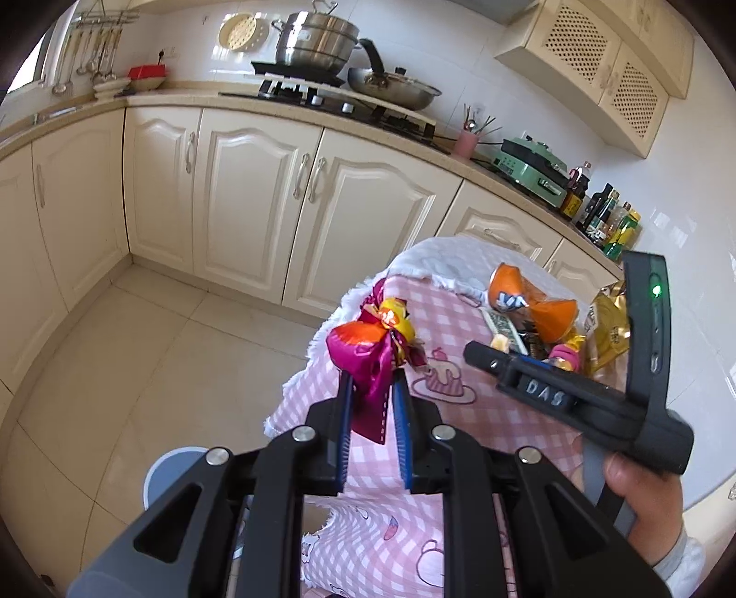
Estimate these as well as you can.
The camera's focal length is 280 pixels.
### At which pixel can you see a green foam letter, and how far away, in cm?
I don't see the green foam letter anywhere in the frame.

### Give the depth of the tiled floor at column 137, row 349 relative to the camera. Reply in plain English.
Seen from the camera, the tiled floor at column 137, row 349 lies at a depth of 75.5 cm.

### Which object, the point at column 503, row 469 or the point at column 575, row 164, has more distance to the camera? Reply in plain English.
Of the point at column 503, row 469 and the point at column 575, row 164, the one farther from the camera is the point at column 575, row 164.

